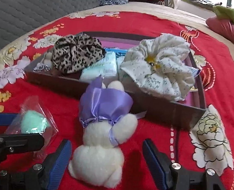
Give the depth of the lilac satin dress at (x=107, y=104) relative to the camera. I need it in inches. Roughly 4.7 inches.
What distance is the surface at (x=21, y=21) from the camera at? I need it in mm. Roughly 474 millimetres from the viewpoint.
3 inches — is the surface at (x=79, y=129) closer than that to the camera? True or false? false
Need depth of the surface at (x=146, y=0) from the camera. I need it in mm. Roughly 1393 millimetres.
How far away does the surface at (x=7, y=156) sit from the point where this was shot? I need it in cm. Approximately 11.0 centimetres.
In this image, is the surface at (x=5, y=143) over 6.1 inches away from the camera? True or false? false
